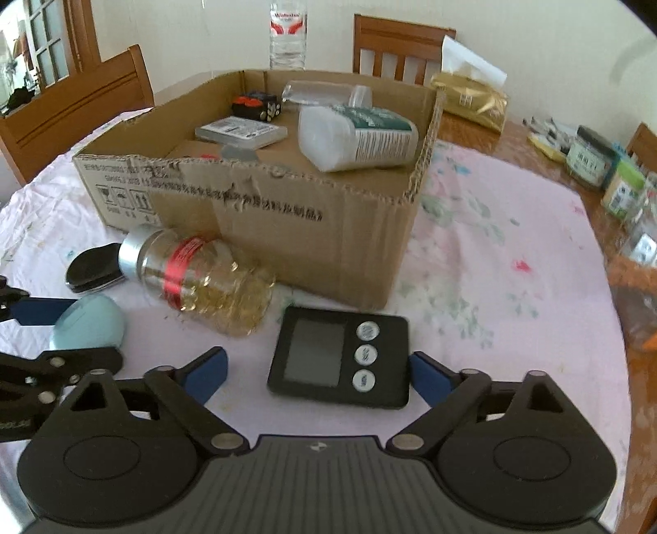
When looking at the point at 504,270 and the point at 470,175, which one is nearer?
the point at 504,270

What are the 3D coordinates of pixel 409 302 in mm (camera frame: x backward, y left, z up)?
(-177, -55, -12)

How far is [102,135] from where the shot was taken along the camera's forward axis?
0.609ft

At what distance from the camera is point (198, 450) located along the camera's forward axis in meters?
0.055

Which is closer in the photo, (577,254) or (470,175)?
(577,254)

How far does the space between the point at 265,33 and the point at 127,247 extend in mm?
1354

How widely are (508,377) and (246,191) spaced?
171 mm

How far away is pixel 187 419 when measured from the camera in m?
0.062

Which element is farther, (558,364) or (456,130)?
(456,130)

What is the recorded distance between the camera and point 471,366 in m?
0.150

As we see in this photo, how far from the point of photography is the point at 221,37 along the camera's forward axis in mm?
1034

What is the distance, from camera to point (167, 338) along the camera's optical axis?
0.161 m

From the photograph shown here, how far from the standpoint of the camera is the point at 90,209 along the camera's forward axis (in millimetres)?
239

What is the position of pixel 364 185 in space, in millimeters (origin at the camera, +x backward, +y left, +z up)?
(-219, -35, 72)

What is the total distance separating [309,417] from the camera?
0.447 ft

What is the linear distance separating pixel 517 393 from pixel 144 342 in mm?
183

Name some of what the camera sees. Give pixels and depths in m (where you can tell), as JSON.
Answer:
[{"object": "black digital timer", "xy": [341, 355], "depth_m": 0.148}, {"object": "white bottle", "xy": [357, 138], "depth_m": 0.202}, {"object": "box", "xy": [288, 214], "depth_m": 0.134}, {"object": "clear jar", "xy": [325, 93]}, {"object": "flat grey pack", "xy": [240, 132], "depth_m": 0.263}]

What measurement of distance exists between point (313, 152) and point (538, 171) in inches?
12.17
